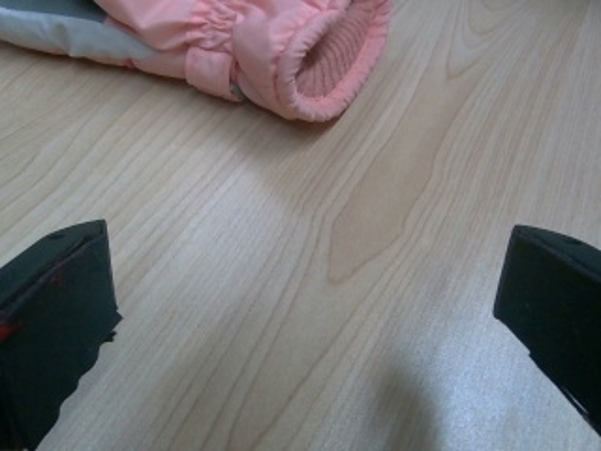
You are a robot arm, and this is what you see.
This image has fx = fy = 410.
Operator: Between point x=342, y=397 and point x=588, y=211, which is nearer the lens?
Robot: point x=342, y=397
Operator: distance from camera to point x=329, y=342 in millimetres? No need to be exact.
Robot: 122
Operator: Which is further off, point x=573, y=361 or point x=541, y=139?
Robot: point x=541, y=139
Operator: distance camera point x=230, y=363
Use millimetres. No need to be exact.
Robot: 116
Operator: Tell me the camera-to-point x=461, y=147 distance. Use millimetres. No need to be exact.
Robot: 174
